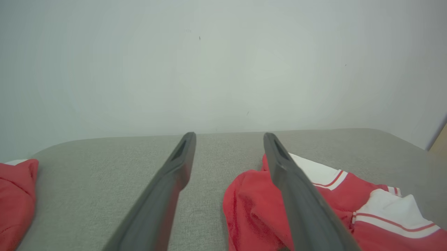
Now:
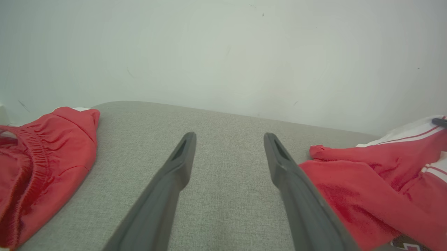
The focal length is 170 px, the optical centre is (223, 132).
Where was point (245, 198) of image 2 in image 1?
[190, 221]
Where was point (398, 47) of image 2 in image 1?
[321, 51]
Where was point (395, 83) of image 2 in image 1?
[326, 81]
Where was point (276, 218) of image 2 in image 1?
[219, 233]
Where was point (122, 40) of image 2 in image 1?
[59, 79]
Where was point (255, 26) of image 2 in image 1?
[192, 51]
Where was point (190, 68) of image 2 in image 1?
[137, 97]
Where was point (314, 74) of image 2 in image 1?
[256, 85]
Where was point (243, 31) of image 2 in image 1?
[183, 56]
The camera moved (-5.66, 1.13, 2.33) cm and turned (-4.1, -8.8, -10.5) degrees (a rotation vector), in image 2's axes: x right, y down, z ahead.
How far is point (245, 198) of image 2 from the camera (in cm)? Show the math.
In image 1: (190, 221)
Lens distortion: small
Corrected for the turn = (190, 221) rotated by (4.1, 8.8, 10.5) degrees = (203, 200)
Shift in x = 203 - 245 = -42 px
Pixels from centre = 203 - 223 = -20 px
Depth = (focal length · move right - pixels from centre · move ahead) / shift = (170 · (-5.66) - (-20) · 2.33) / (-42) = (-962.2 - (-46.6)) / (-42) = -915.6 / (-42) = 21.8 cm
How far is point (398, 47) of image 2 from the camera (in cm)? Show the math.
In image 1: (321, 51)
Lens distortion: too large to triangulate
Estimated depth ≈ 50.2 cm
